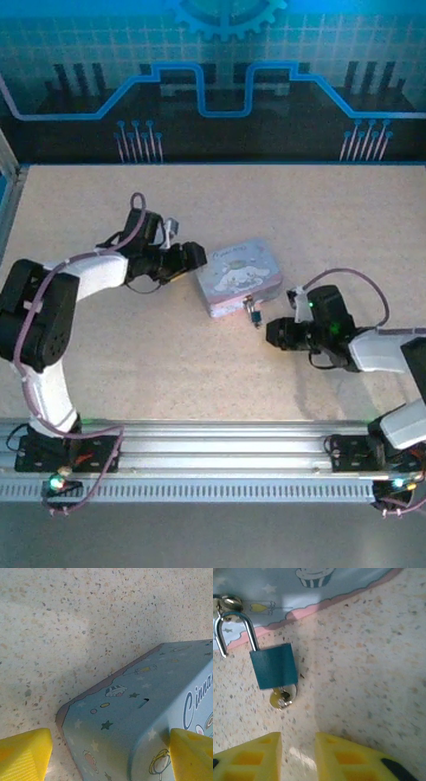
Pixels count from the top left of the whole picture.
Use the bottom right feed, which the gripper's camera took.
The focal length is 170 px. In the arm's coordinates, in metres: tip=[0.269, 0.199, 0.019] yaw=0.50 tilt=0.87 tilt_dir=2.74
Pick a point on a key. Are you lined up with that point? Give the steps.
Key: at (281, 697)
Spot straight below the gripper: (309, 737)
Error right in the picture ≈ -0.016 m
Error up in the picture ≈ 0.023 m
Picture right, in the arm's axes = (cos(yaw), sin(yaw)) = (cos(0.50), sin(0.50)) = (0.878, 0.479)
Picture up, in the arm's axes = (-sin(yaw), cos(yaw)) = (-0.479, 0.878)
Move = error right × picture right + error up × picture up = -0.016 × (0.878, 0.479) + 0.023 × (-0.479, 0.878) = (-0.025, 0.013) m
Target = tip + move = (0.269, 0.199) + (-0.025, 0.013) = (0.244, 0.212) m
Distance to move = √((-0.025)² + 0.013²) = 0.028 m
Lined up (within 0.02 m)? 0.028 ≥ 0.02, so no
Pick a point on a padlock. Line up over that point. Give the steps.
Padlock: at (273, 665)
Spot straight below the gripper: (309, 737)
Error right in the picture ≈ -0.009 m
Error up in the picture ≈ 0.040 m
Picture right, in the arm's axes = (cos(yaw), sin(yaw)) = (cos(0.50), sin(0.50)) = (0.878, 0.479)
Picture up, in the arm's axes = (-sin(yaw), cos(yaw)) = (-0.479, 0.878)
Move = error right × picture right + error up × picture up = -0.009 × (0.878, 0.479) + 0.040 × (-0.479, 0.878) = (-0.027, 0.031) m
Target = tip + move = (0.269, 0.199) + (-0.027, 0.031) = (0.242, 0.230) m
Distance to move = √((-0.027)² + 0.031²) = 0.041 m
Lined up already (within 0.02 m)? 0.041 ≥ 0.02, so no
